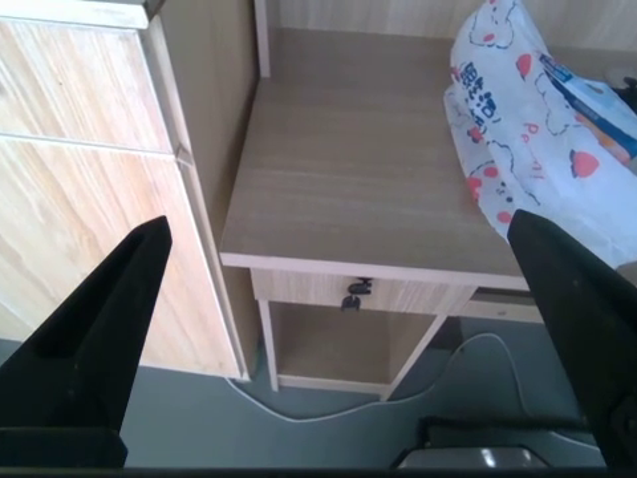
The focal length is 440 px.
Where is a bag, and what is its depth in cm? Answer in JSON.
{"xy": [540, 170], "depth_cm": 47.4}
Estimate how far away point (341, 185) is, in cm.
56.1
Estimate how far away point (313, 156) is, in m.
0.59
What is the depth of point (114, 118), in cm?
40.4
